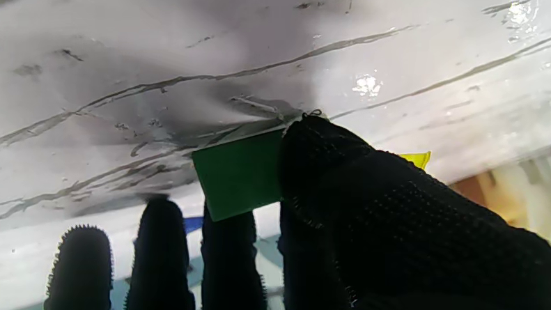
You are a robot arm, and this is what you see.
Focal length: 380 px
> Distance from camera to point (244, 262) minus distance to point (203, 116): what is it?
It's 0.020 m deeper.
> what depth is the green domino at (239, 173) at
Roughly 0.091 m.
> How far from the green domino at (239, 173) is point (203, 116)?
About 0.016 m, straight-line.
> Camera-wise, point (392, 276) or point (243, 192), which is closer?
Pretty sure it's point (392, 276).
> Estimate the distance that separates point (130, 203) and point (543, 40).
Roughly 0.135 m in a straight line.
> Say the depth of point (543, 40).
Maybe 0.120 m.
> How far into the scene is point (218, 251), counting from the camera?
The depth is 0.108 m.
